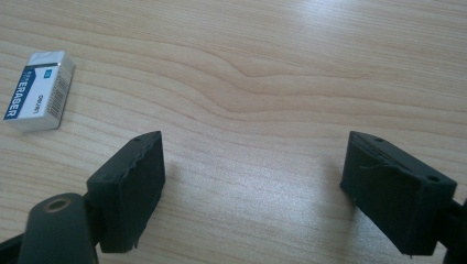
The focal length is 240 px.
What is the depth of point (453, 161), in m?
0.107
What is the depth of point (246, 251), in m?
0.091
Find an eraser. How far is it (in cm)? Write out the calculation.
Location: (37, 90)
Opposite edges: (27, 131), (60, 51)
Size in pixels = sqrt((60 - 27)^2 + (131 - 51)^2) = 87 px
Real size: about 4.5 cm
Distance = focal length * real size / size in pixels = 240 * 4.5 / 87 = 12.4 cm
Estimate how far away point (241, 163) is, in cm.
10.8
